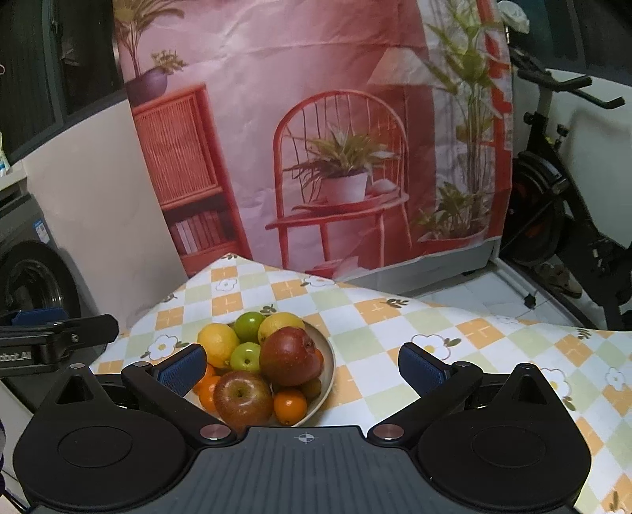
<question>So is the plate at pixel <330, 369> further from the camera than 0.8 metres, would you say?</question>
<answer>No</answer>
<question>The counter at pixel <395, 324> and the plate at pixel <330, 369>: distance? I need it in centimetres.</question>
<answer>13.2</answer>
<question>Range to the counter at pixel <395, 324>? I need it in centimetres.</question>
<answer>40.3</answer>
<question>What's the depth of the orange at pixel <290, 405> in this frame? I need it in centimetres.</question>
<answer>27.5</answer>
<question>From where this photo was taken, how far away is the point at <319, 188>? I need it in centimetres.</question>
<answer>82.5</answer>
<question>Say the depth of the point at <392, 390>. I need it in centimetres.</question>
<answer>31.2</answer>
